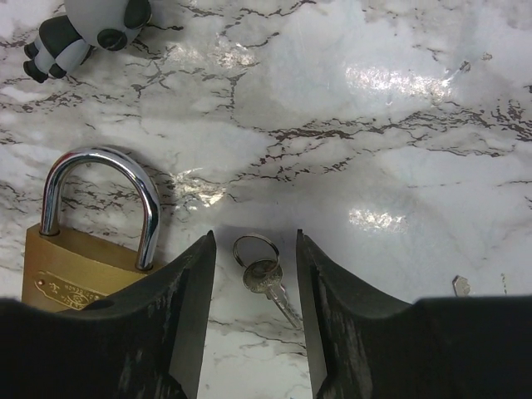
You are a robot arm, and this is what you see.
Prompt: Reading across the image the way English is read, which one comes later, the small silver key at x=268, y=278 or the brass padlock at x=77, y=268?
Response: the small silver key

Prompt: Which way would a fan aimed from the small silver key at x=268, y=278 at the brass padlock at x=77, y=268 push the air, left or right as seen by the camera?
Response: left

